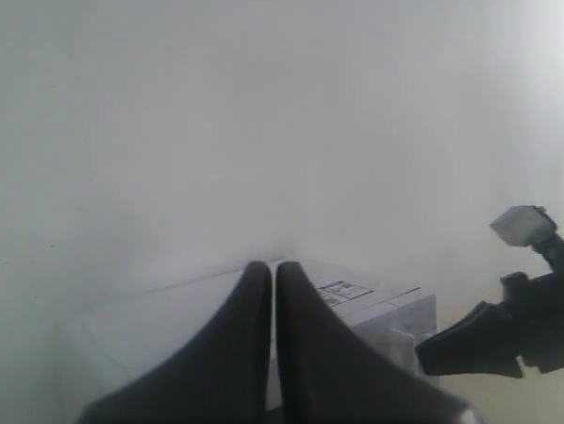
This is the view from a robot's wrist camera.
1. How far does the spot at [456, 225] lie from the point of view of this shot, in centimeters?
Around 115.8 cm
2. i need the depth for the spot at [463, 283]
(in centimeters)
Around 120.9 cm
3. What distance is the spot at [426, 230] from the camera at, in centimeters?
Around 109.8 cm
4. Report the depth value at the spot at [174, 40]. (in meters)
Around 0.693 m
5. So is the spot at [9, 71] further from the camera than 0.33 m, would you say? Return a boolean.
True
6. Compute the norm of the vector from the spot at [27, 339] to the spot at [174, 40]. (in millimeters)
Around 467 mm
